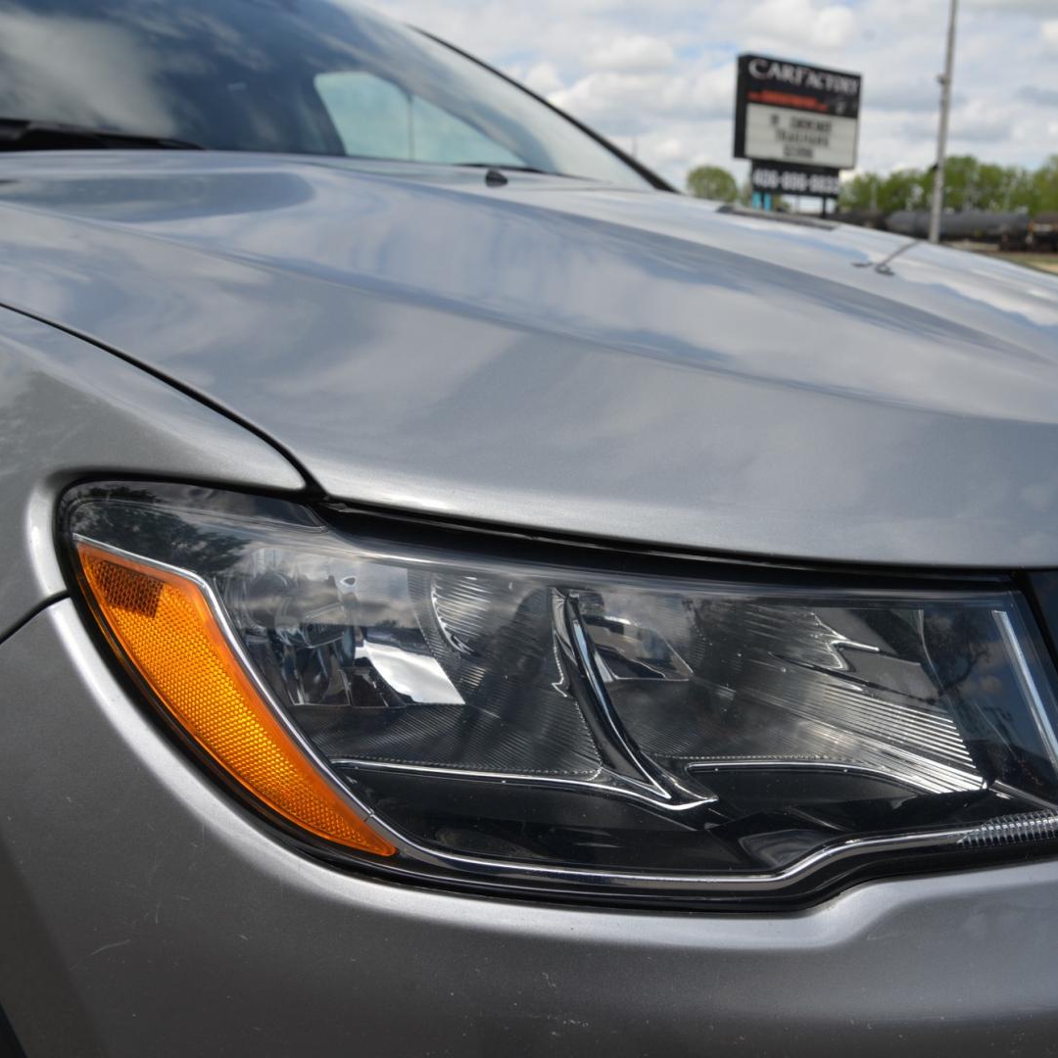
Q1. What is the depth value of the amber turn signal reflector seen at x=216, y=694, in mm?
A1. 883 millimetres.

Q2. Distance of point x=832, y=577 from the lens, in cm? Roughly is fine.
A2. 91 centimetres.

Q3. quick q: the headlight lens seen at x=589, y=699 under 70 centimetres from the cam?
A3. No.

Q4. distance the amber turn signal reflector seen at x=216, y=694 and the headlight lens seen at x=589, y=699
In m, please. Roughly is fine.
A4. 0.18 metres.

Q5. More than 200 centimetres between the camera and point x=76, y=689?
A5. No.

